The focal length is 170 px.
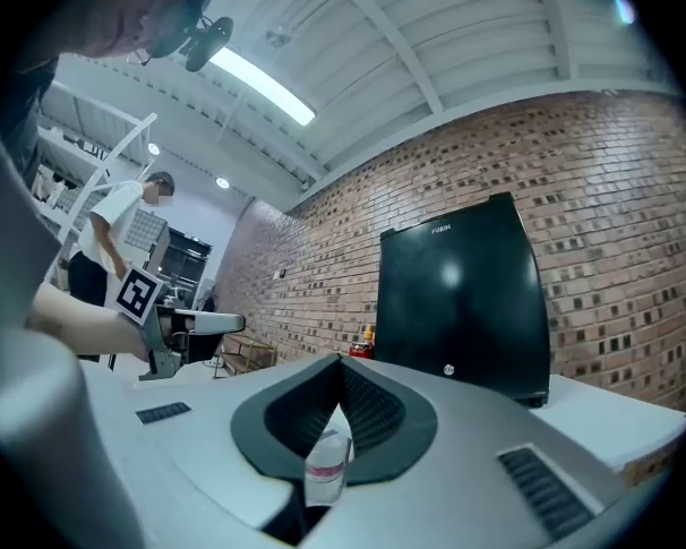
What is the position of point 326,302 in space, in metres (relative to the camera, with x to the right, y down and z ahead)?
(-0.117, 0.201, 1.199)

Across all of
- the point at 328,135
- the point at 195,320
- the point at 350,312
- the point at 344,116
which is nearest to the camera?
the point at 195,320

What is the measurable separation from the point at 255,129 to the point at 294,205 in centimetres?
111.7

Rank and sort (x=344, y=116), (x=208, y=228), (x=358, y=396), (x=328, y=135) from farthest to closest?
(x=208, y=228)
(x=328, y=135)
(x=344, y=116)
(x=358, y=396)

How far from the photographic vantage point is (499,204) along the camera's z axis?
313mm

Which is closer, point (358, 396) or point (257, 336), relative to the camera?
point (358, 396)

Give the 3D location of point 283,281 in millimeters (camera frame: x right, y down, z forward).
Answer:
(-620, 72, 1734)

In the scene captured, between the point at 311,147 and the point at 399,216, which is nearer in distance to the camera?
the point at 399,216

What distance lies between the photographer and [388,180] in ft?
3.963

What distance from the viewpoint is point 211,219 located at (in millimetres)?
4987

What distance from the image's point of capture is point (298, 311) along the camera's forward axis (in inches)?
54.50

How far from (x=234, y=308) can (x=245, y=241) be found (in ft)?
6.065

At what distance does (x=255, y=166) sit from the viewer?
1.892 m

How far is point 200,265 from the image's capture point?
516.7 centimetres

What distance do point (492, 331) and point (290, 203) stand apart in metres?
2.613

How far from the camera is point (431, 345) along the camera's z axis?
0.345m

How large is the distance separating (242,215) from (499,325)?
7.218 meters

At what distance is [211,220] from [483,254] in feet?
23.075

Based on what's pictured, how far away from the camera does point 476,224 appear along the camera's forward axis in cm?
34.8

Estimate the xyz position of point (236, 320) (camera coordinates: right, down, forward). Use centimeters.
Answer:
(-15.5, 6.7, 22.1)

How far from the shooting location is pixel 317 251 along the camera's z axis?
1.500m

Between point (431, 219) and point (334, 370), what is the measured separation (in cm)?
48.2

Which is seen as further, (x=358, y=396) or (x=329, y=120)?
(x=329, y=120)
